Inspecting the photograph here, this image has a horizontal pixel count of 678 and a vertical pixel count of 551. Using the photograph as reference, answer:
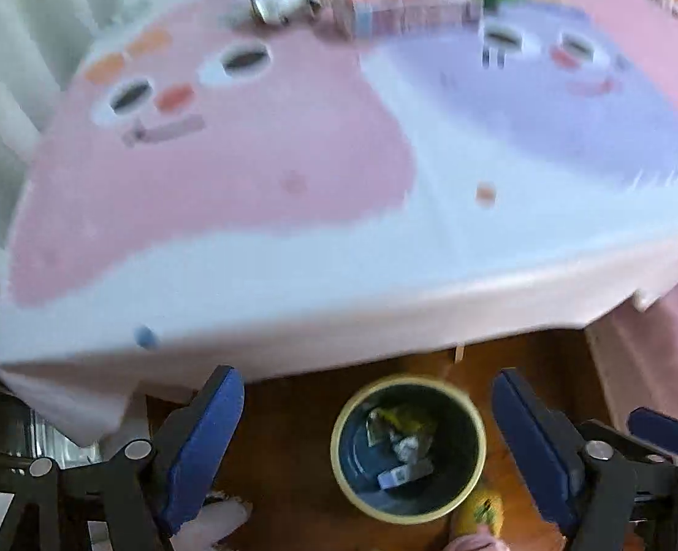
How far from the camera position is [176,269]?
0.221 meters

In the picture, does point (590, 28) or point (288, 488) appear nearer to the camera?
point (590, 28)

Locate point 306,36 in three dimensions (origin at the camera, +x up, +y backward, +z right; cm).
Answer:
(22.9, -31.3, -3.4)

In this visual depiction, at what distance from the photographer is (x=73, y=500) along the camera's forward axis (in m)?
0.060

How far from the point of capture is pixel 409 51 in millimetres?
284

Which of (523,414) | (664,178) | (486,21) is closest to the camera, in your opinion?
(523,414)

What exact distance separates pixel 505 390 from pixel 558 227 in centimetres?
15.5

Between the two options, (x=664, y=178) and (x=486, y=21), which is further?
(x=486, y=21)

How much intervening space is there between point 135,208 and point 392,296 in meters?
0.192

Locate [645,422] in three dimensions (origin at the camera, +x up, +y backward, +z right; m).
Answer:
(-0.084, -0.150, 0.171)

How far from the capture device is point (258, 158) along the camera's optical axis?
0.814 ft

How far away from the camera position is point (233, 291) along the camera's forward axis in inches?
8.22

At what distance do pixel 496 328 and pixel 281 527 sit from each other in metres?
0.668

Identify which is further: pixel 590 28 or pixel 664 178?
pixel 590 28

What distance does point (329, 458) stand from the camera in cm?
71.7

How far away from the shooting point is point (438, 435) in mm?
654

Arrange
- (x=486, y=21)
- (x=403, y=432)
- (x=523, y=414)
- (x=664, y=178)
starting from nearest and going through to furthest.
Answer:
(x=523, y=414) < (x=664, y=178) < (x=486, y=21) < (x=403, y=432)

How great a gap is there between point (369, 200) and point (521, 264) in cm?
9.8

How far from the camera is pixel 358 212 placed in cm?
22.0

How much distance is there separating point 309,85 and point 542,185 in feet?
0.630

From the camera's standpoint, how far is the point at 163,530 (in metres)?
0.058

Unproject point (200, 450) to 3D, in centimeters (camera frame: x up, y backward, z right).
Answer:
(-4.2, -8.2, -3.4)

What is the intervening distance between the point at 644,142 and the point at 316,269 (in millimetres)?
303
